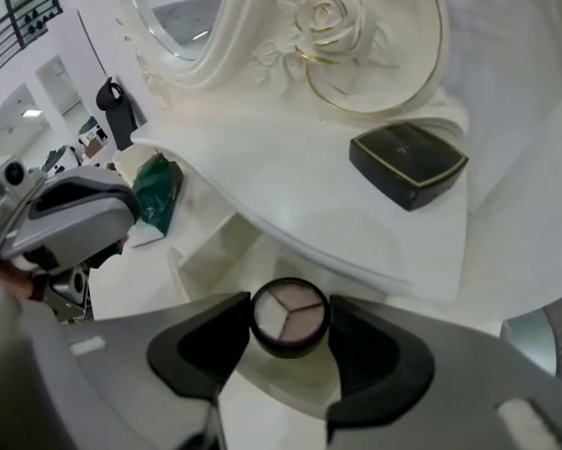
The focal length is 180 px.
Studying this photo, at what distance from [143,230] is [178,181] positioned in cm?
12.1

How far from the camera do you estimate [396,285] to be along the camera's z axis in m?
0.073

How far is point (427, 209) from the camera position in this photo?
0.087 m

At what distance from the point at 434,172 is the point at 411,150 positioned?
22mm

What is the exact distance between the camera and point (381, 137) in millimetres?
102

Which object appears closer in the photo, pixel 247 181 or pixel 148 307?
pixel 247 181

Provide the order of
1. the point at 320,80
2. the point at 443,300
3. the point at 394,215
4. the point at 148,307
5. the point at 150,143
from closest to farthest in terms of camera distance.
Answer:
the point at 443,300
the point at 394,215
the point at 320,80
the point at 148,307
the point at 150,143

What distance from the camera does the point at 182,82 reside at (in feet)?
0.811

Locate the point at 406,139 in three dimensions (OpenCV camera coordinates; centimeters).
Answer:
(8.6, -5.8, 9.6)

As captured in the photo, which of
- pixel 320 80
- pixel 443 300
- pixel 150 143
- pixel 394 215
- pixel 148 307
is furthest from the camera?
pixel 150 143

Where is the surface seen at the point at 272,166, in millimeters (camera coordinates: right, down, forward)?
(-7, -49, 142)

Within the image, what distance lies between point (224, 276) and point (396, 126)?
0.209 m

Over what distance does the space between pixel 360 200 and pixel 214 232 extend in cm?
11.8

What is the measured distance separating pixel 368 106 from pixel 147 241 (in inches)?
13.41

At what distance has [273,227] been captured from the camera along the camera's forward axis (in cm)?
10.8

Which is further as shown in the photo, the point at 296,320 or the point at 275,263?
the point at 275,263

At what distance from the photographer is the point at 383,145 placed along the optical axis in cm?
9.7

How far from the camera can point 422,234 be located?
81mm

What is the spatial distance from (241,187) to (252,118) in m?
0.140

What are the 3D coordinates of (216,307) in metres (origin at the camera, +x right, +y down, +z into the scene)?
(-0.028, 0.037, 0.073)

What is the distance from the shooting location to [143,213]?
224mm

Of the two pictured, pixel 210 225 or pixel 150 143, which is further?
pixel 150 143

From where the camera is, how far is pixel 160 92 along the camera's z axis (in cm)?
34.2
